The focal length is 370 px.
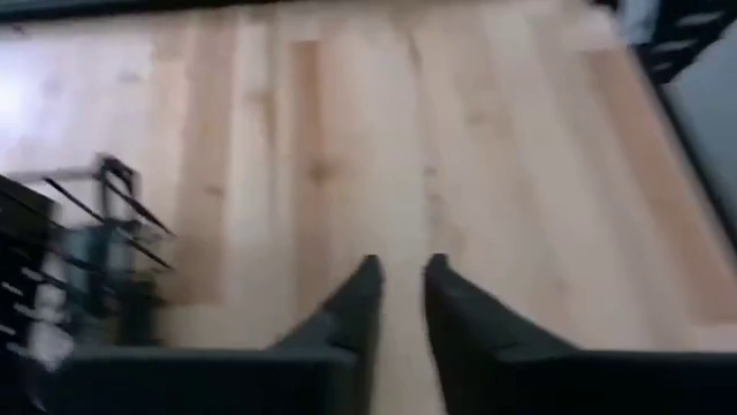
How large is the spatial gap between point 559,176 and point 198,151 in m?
0.32

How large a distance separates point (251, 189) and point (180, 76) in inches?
6.14

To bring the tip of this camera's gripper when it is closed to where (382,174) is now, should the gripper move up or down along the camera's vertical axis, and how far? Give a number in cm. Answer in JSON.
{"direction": "up", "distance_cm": 5.0}

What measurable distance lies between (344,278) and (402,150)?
123 millimetres

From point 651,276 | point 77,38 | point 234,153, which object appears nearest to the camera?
point 651,276

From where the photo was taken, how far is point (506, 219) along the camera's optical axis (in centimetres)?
30.4

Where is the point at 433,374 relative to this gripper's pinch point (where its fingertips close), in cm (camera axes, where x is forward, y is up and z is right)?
(15.3, -9.6, 3.4)

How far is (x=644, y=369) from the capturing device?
35 millimetres

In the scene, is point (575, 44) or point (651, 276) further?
point (575, 44)

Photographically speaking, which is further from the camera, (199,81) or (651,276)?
(199,81)

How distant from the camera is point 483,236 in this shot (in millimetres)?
299

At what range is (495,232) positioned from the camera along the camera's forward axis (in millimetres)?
300

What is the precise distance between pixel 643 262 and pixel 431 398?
19.4cm

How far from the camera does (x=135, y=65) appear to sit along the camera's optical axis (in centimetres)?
38.3

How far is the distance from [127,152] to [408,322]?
0.971ft

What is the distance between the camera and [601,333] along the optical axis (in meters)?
0.27

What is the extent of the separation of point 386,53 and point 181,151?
219 millimetres

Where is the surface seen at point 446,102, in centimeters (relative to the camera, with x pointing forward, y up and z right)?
(35.0, 10.2, 7.1)

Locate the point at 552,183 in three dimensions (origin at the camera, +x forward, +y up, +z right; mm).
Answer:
(314, 23, 153)

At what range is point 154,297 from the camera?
0.951 feet

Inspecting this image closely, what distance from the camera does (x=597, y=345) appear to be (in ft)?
0.87

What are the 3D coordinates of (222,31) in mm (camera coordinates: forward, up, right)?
(395, 191, -158)

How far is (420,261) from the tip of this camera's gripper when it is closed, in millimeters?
187

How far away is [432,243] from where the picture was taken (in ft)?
0.98

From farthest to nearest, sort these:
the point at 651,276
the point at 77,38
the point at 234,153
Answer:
the point at 77,38, the point at 234,153, the point at 651,276

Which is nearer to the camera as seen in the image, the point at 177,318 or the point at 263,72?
the point at 177,318

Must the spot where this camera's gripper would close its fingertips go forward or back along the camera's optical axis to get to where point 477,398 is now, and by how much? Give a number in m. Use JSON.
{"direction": "back", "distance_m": 0.044}
